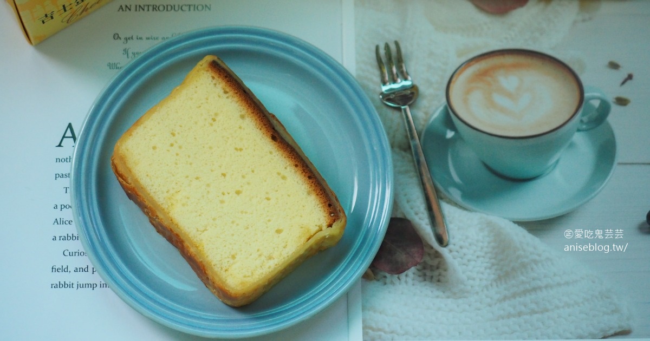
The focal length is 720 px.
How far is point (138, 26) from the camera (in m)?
0.46
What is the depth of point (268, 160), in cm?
40.7
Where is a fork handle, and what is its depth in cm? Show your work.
Location: (426, 182)
Edge pixels: (404, 105), (444, 246)
Span in the image = sqrt((444 - 404)^2 + (246 - 105)^2) = 147 px
True span: about 8.8 cm
Depth = focal length * true span / span in the image = 720 * 8.8 / 147 = 43.1 cm
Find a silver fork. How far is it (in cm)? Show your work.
Location: (402, 100)
Edge pixels: (384, 44), (444, 244)
Span in the image = sqrt((444 - 384)^2 + (244 - 44)^2) = 209 px
True span: about 13.1 cm
Depth = focal length * true span / span in the image = 720 * 13.1 / 209 = 45.1 cm
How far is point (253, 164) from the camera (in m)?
0.41
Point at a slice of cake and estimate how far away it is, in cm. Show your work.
Location: (226, 184)
Edge pixels: (160, 103), (294, 266)
Span in the image = sqrt((294 - 160)^2 + (266 - 103)^2) = 211 px
True span: about 11.9 cm
Depth = focal length * true span / span in the image = 720 * 11.9 / 211 = 40.6 cm
